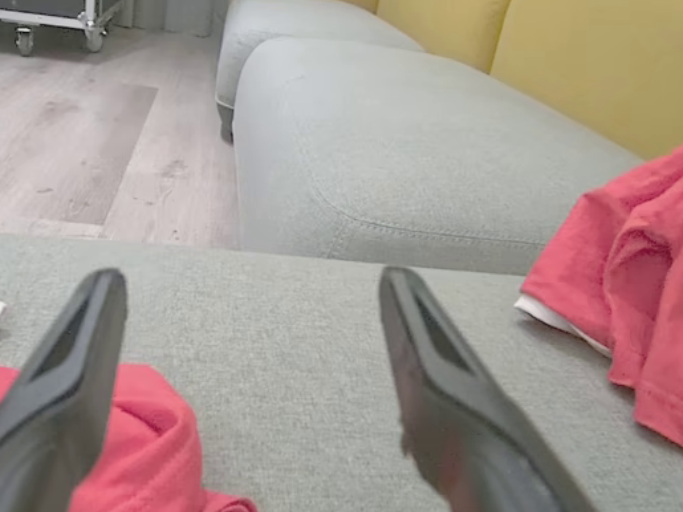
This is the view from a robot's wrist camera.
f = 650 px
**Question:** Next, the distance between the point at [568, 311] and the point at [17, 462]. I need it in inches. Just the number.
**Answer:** 13.3

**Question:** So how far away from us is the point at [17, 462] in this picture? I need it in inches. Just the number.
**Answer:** 2.6

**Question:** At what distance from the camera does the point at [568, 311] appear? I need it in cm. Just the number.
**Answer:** 36.8

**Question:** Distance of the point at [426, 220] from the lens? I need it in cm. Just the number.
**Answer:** 64.5

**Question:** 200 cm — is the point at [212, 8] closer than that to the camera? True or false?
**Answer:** false

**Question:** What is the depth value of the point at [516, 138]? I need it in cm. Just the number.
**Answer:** 87.4

